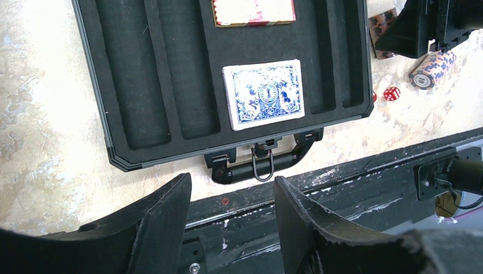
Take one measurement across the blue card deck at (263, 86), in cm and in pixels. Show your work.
Actual size ≈ 6.6 cm
Edge pixels: (261, 64), (267, 124)
Size in pixels = √((267 − 261)² + (124 − 64)²) = 60 px
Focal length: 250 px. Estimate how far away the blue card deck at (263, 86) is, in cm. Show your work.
Distance = focal length × actual size ÷ size in pixels = 250 × 6.6 ÷ 60 = 27.5 cm
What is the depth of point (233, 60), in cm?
25.9
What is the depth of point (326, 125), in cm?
31.5
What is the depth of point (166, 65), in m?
0.236
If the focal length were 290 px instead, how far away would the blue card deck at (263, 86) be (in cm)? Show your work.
Distance = focal length × actual size ÷ size in pixels = 290 × 6.6 ÷ 60 = 31.9 cm
